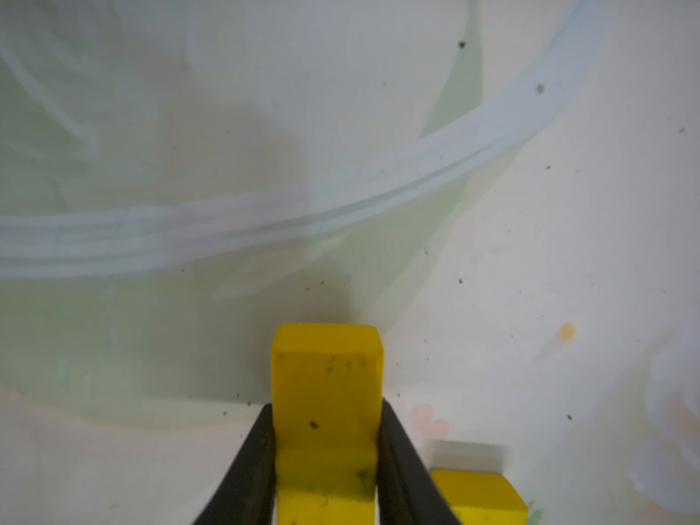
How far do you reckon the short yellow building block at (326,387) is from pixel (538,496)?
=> about 113 mm
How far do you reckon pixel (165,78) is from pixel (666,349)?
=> about 202 mm
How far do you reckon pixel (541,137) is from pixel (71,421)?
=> about 185 mm
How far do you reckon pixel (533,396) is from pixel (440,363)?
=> about 41 mm
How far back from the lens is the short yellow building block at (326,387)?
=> about 80 mm
